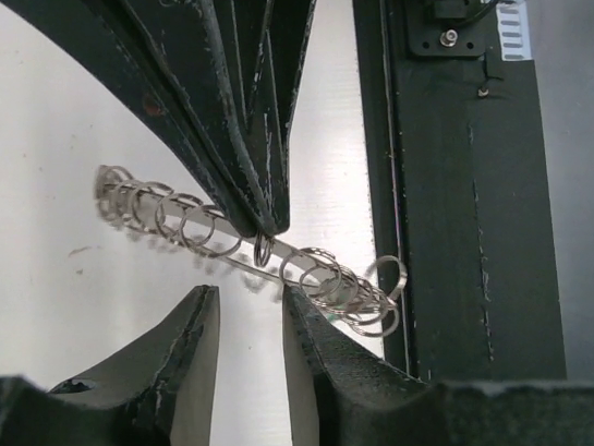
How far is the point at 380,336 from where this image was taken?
0.382 metres

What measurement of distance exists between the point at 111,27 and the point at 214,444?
12.91 inches

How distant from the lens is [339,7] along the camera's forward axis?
0.411 metres

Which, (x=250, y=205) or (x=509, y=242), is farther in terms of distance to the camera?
(x=509, y=242)

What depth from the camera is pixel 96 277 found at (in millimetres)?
347

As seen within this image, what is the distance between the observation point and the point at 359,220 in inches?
15.34

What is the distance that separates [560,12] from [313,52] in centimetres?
23.4

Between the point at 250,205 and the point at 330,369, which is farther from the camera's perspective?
the point at 250,205

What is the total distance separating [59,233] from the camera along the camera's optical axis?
13.65 inches

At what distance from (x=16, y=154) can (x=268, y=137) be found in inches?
11.75

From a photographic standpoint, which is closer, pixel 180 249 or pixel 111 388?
pixel 111 388

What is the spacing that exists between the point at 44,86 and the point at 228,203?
0.309 metres

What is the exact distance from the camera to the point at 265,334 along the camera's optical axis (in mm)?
365

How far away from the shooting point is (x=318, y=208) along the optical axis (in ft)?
1.264

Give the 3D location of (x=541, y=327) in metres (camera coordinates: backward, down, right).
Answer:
(-0.406, 0.087, 0.201)

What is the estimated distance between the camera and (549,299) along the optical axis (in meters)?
0.411

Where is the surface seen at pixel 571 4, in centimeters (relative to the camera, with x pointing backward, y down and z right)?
(-45.5, -19.7, 24.7)

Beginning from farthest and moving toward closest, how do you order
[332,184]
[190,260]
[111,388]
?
[332,184], [190,260], [111,388]

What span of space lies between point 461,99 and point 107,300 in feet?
1.103

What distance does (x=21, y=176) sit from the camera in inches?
13.67

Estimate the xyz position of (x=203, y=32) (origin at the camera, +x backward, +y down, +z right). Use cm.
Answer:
(-9.3, -3.8, -1.9)

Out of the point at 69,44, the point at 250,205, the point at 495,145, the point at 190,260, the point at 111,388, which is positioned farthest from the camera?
the point at 495,145

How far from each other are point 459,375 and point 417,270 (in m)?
0.090
